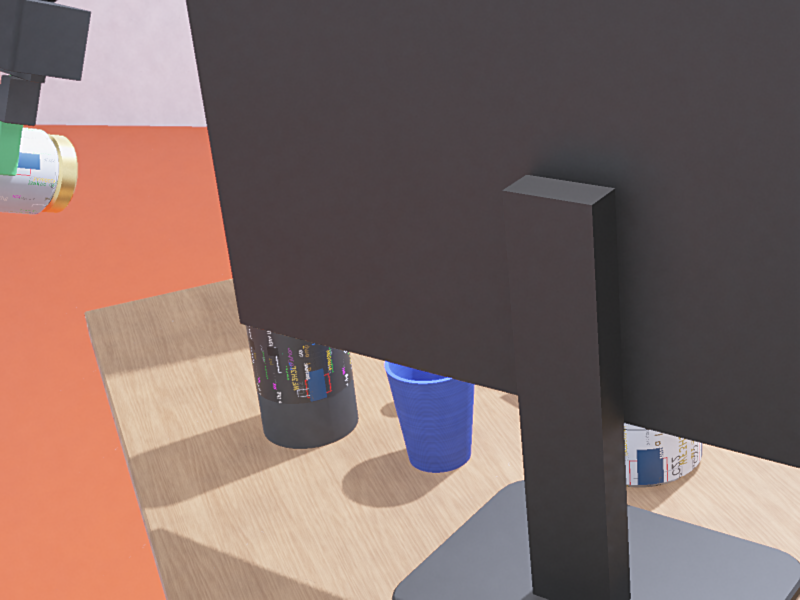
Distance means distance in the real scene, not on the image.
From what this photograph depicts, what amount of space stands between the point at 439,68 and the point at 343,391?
0.359 m

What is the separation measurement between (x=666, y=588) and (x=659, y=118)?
312 millimetres

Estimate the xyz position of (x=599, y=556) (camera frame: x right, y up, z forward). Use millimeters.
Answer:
(117, -151, 832)

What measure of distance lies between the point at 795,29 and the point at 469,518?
1.418 feet

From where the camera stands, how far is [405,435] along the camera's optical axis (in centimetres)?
103.2

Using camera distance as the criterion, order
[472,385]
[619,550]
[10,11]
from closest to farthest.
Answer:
[619,550]
[10,11]
[472,385]

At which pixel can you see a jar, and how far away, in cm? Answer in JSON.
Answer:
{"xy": [40, 175], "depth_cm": 101.2}

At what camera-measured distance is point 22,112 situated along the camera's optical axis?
97.2 centimetres

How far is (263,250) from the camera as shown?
93.8 centimetres

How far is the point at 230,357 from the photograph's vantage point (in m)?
1.235

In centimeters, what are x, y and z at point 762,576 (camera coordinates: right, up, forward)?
(22.4, -17.1, 87.2)

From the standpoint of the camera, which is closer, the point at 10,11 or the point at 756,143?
the point at 756,143

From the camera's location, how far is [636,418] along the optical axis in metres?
0.807

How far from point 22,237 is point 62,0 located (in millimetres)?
1096

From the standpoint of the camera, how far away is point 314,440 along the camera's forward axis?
108.0cm

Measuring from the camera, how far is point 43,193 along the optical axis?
1.018m

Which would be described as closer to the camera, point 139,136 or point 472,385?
point 472,385

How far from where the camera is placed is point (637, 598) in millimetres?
865
